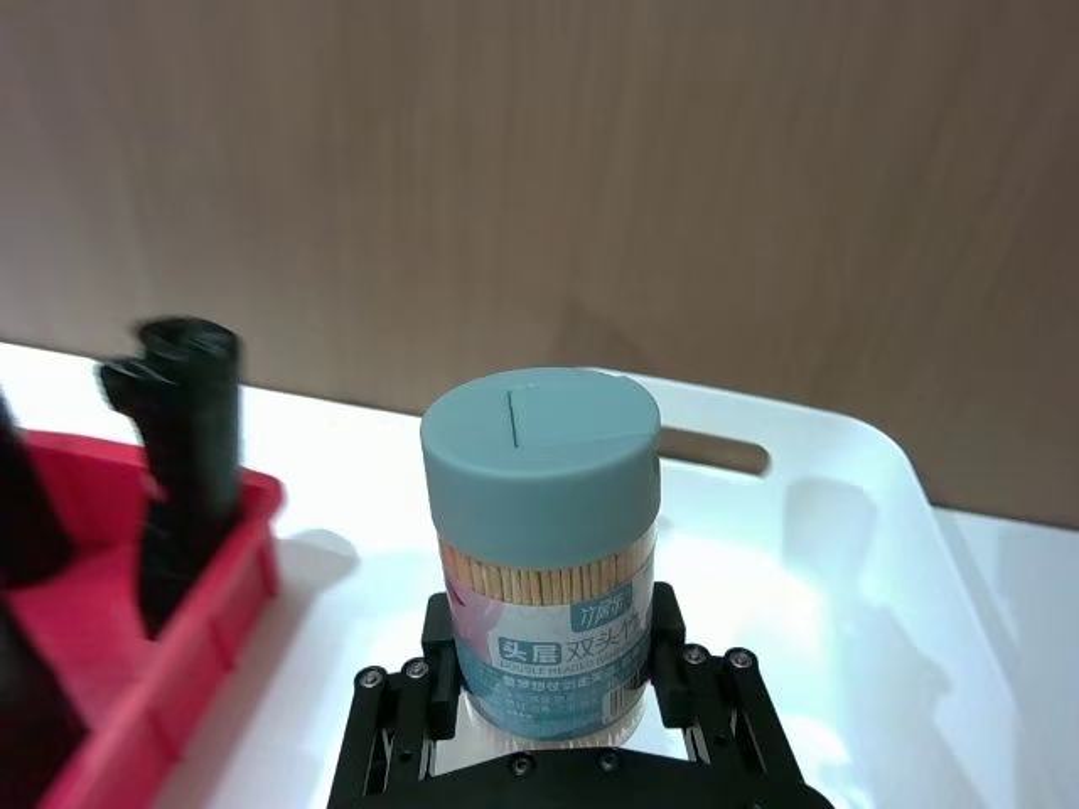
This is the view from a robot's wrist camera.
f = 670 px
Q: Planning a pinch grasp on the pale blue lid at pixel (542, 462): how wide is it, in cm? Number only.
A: 4.1
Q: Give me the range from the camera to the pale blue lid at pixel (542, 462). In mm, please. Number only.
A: 107
